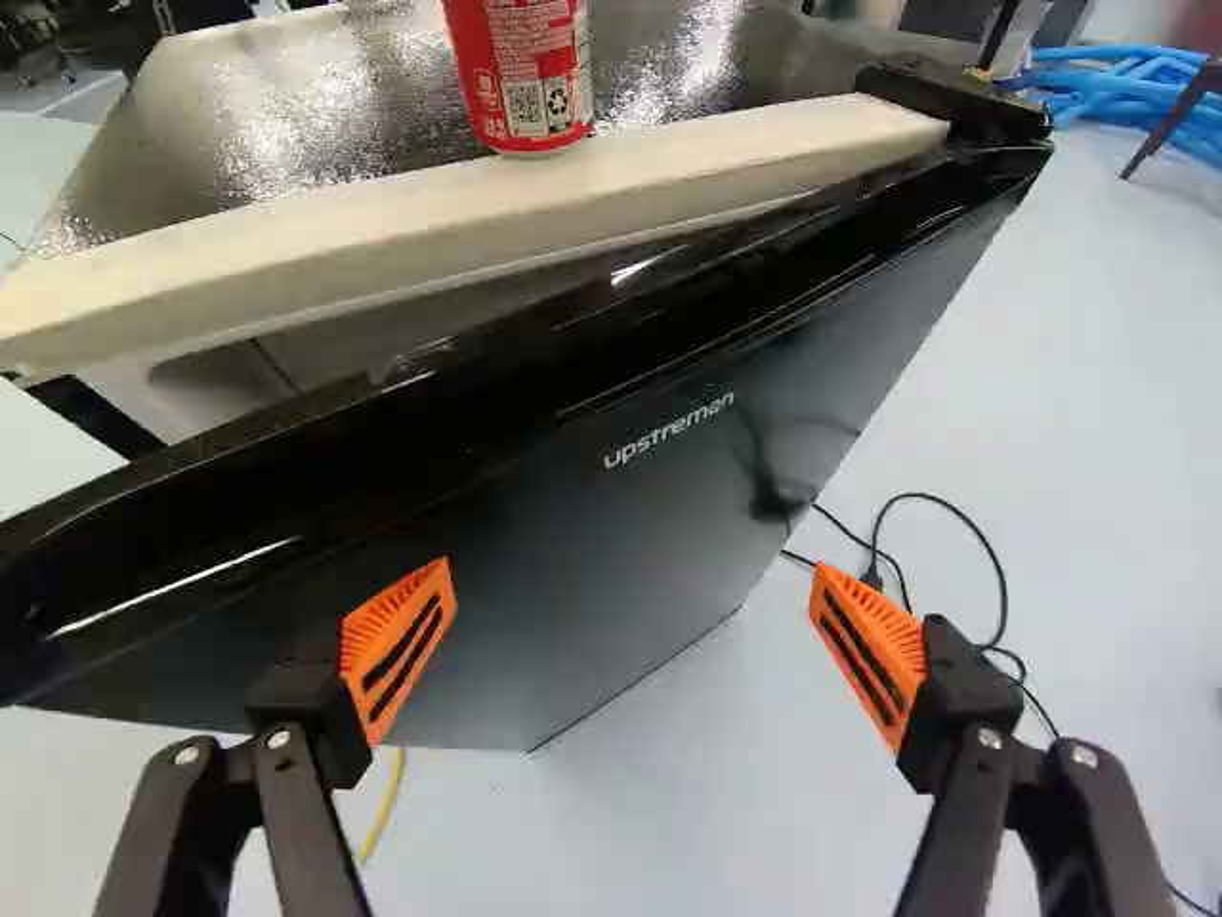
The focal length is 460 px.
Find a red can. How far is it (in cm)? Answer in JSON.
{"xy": [520, 71], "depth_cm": 18.1}
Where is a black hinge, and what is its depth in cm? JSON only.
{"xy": [953, 100], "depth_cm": 22.6}
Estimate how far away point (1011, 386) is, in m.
1.22
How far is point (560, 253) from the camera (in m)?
0.21
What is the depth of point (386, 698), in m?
0.14
